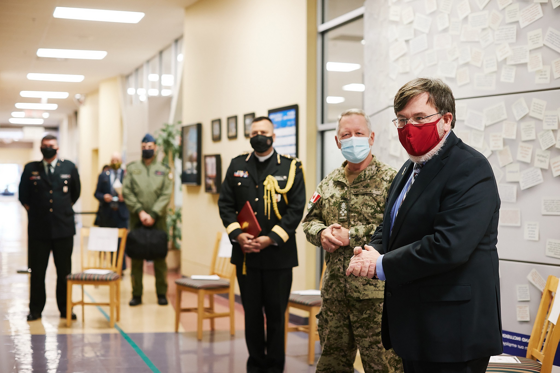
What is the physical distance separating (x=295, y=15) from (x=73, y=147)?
1820 centimetres

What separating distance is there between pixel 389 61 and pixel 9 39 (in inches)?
337

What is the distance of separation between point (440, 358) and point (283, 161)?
7.18 feet

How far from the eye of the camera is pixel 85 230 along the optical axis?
233 inches

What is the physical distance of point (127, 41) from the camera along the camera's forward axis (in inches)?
406

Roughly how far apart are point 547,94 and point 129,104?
39.2ft

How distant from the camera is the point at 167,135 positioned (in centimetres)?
890

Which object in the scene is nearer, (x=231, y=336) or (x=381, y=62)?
(x=381, y=62)

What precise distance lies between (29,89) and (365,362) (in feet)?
50.9

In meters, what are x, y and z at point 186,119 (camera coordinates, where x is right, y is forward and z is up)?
(-1.47, 8.32, 1.05)

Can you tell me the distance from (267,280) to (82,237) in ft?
10.0

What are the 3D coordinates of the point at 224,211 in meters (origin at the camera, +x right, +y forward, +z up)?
(-0.39, 3.71, -0.18)

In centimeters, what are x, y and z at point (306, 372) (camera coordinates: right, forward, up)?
(19, 396, -139)

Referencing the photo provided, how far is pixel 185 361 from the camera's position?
4.22m

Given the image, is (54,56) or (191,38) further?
(54,56)

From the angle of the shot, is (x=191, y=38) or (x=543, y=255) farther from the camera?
(x=191, y=38)

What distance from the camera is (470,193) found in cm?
168

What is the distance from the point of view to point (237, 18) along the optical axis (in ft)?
22.1

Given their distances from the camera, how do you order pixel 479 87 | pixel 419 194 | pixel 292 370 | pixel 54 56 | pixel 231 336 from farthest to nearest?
pixel 54 56 > pixel 231 336 > pixel 292 370 > pixel 479 87 > pixel 419 194

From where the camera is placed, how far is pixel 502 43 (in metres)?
3.24

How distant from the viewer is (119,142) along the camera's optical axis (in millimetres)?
14477

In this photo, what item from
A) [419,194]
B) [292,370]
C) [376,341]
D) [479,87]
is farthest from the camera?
[292,370]

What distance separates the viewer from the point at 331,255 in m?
2.86
